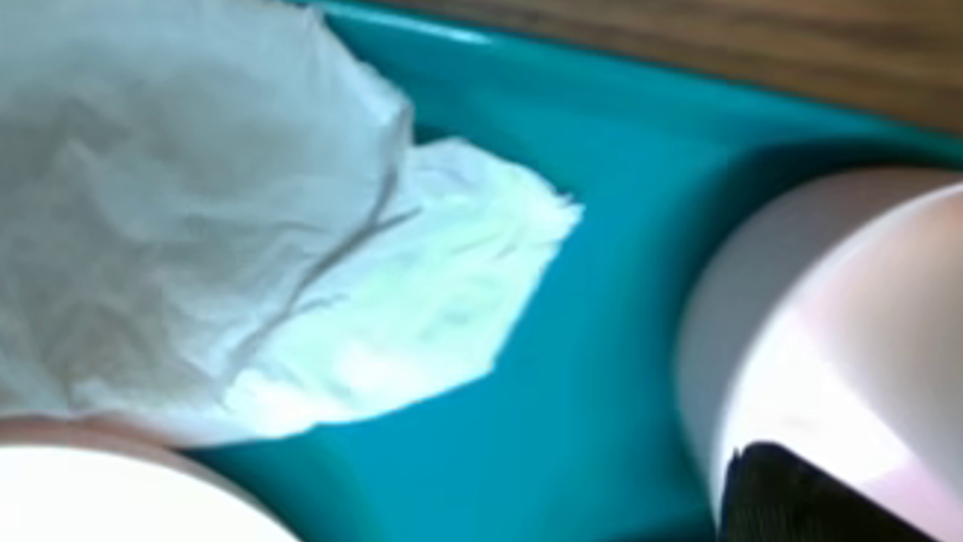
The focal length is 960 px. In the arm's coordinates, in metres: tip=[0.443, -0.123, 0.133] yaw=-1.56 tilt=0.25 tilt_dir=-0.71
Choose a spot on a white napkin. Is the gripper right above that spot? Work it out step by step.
White napkin: pixel (131, 231)
Going straight down, the gripper lands at: (258, 146)
Offset right in the image ≈ -0.028 m
Offset up in the image ≈ -0.020 m
Image right, in the arm's axes = (cos(yaw), sin(yaw)) = (cos(-1.56), sin(-1.56)) = (0.011, -1.000)
Image up, in the arm's axes = (-sin(yaw), cos(yaw)) = (1.000, 0.011)
Move = offset right × image right + offset up × image up = -0.028 × (0.011, -1.000) + (-0.020) × (1.000, 0.011) = (-0.020, 0.028) m
Goal = tip + move = (0.443, -0.123) + (-0.020, 0.028) = (0.423, -0.095) m
Distance to move = √((-0.020)² + 0.028²) = 0.034 m
Lined up (within 0.02 m)? 0.034 ≥ 0.02, so no
